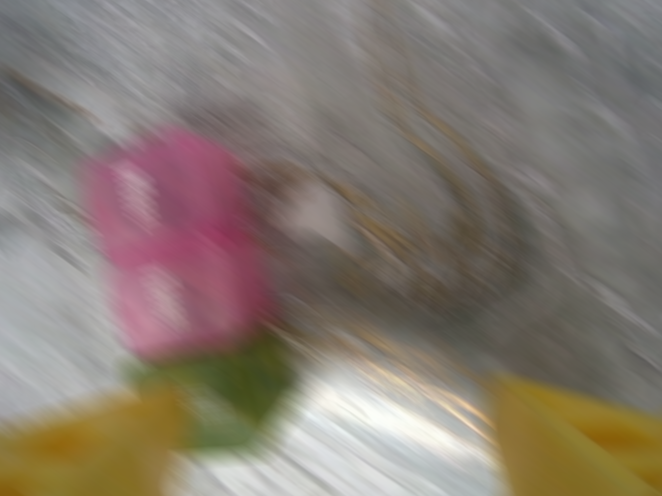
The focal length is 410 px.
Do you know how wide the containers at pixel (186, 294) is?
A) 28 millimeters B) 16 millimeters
A)
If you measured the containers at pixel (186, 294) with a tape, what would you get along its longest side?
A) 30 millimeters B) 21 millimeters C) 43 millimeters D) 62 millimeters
C)
